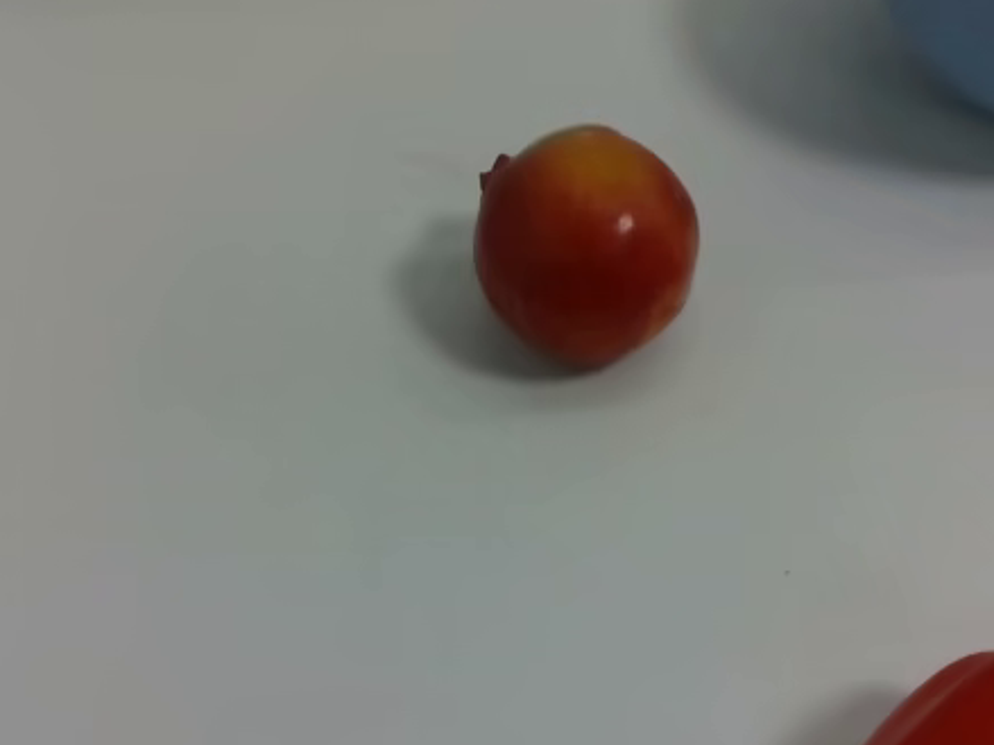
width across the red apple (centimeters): 7.3
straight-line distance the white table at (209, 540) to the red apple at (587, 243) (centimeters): 14.6
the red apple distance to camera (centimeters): 42.4
